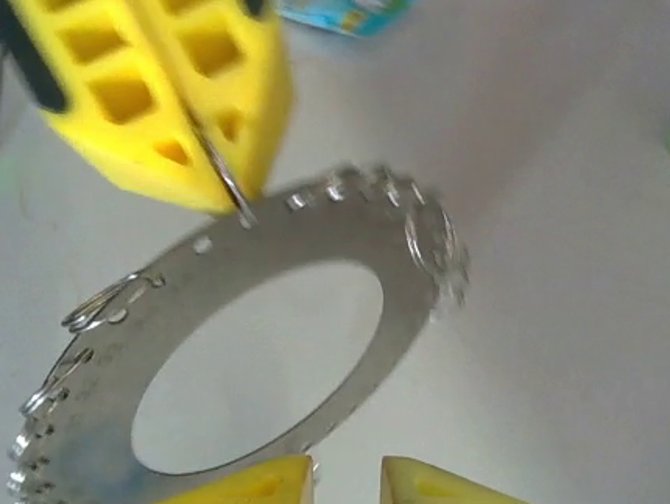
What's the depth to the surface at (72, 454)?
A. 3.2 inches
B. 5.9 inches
B. 5.9 inches
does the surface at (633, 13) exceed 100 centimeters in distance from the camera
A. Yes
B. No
B. No
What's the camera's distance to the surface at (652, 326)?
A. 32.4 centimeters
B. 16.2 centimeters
A. 32.4 centimeters
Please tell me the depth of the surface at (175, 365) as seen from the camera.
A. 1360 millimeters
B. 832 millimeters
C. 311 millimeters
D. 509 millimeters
C. 311 millimeters
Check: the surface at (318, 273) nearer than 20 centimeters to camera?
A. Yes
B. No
B. No
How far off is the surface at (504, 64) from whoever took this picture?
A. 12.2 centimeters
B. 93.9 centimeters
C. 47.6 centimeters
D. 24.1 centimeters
C. 47.6 centimeters
